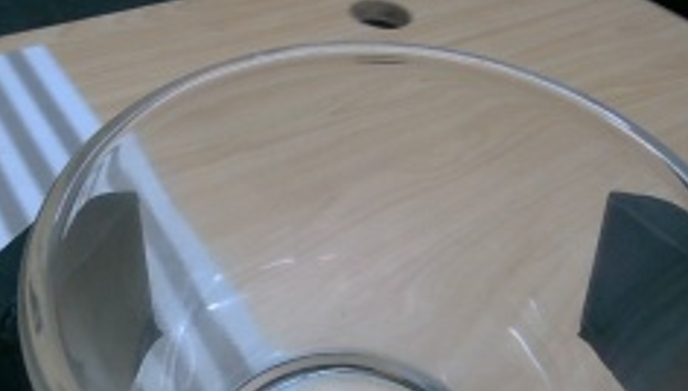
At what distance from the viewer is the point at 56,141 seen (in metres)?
0.361

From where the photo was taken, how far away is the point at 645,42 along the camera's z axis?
21.10 inches

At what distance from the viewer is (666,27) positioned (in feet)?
1.833

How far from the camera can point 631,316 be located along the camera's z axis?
0.320ft

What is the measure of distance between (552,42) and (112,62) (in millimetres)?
332

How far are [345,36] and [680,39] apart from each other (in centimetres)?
28.7

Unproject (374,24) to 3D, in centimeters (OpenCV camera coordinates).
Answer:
(2.3, -13.1, 50.5)

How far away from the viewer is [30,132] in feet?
1.193

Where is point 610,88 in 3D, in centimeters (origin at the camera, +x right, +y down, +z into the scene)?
(19.4, -7.6, 47.2)

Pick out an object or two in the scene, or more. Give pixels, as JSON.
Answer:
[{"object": "glass", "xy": [397, 328]}]

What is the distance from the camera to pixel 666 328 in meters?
0.090

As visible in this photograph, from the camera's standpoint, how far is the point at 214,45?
0.456 meters

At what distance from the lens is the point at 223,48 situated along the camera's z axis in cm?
45.5
